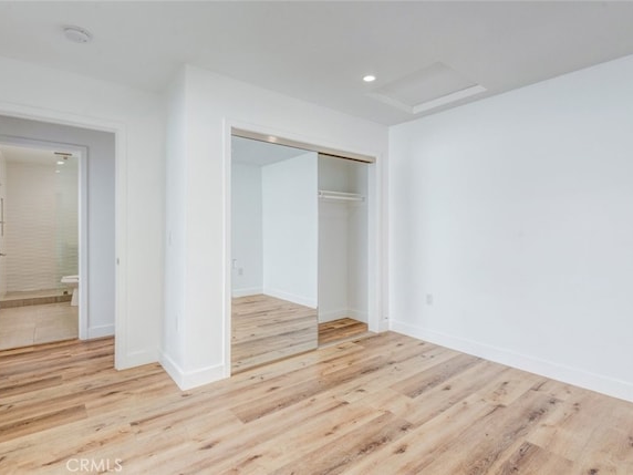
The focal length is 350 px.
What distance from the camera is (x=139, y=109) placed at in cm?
321

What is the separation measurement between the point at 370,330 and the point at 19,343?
3.89 meters

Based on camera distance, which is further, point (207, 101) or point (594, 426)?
point (207, 101)

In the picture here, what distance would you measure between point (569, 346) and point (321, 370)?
2092 millimetres

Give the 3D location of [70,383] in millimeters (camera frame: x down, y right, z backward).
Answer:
(1179, -1984, -2839)

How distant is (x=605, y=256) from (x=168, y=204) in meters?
3.64

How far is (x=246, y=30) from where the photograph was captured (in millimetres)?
2269

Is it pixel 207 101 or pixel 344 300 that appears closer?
pixel 207 101

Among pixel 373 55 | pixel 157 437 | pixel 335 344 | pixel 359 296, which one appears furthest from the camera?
pixel 359 296

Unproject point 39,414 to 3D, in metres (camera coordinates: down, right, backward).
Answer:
(1.19, -1.85, -2.36)

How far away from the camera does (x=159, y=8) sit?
204 centimetres

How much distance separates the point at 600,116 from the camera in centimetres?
265

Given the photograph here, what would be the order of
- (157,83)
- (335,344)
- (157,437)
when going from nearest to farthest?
(157,437)
(157,83)
(335,344)

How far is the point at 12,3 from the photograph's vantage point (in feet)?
6.65

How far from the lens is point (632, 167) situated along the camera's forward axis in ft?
8.19

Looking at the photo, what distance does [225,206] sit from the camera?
295 centimetres

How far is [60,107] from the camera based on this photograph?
2.83 m

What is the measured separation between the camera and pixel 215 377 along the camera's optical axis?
2.87m

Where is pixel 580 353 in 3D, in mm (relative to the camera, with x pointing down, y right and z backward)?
(943, 2143, -2745)

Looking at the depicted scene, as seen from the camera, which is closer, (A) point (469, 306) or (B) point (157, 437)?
(B) point (157, 437)

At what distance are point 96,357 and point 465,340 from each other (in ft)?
12.1

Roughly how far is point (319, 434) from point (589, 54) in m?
3.26

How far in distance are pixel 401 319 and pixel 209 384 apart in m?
2.34
